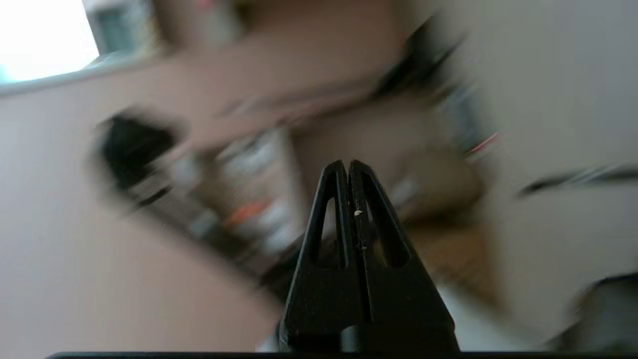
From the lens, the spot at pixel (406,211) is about four feet away.
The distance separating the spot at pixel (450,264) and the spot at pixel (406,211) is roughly one foot.
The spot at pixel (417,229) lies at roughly four feet from the camera.
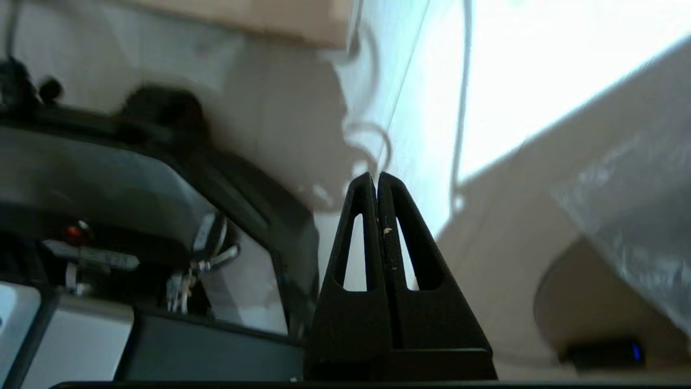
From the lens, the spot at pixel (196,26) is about two feet away.
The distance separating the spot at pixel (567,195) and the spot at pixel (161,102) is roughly two feet.
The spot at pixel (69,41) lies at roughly two feet from the camera.
